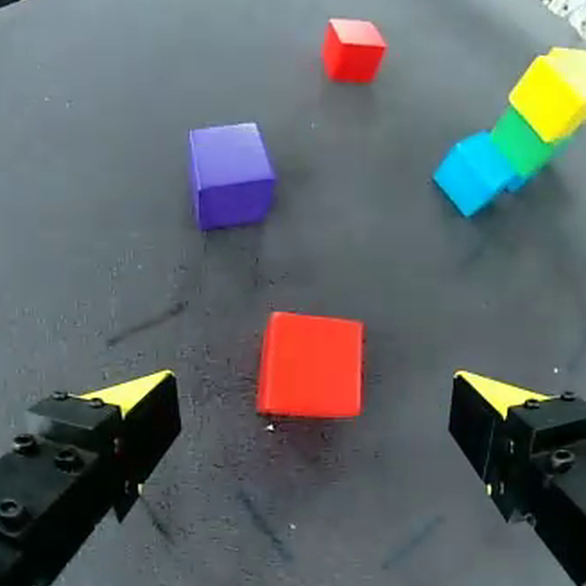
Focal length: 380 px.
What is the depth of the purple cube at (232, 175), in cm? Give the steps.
Real size ~ 3.0 cm
Endpoints: (190, 180), (272, 172)
Size in the image = sqrt((272 - 190)**2 + (180 - 172)**2) = 82 px
Distance = focal length * real size / size in the image = 380 * 3.0 / 82 = 13.9 cm
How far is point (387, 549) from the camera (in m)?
0.105
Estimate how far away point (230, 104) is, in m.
0.188
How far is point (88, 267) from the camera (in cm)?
13.0
